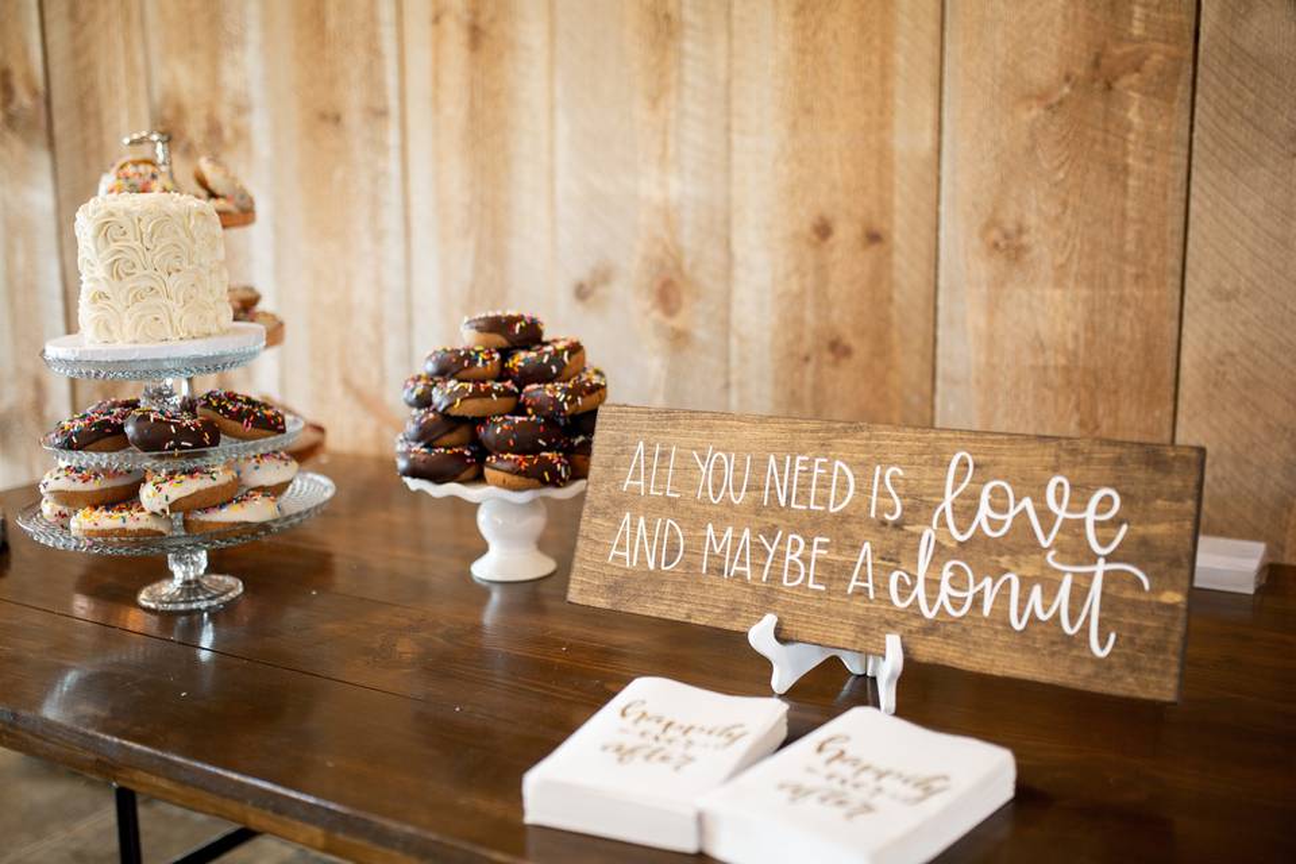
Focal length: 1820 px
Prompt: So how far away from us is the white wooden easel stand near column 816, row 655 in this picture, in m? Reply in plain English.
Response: That's 1.3 m.

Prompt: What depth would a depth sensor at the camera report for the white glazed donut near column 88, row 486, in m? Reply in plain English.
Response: Around 1.5 m.

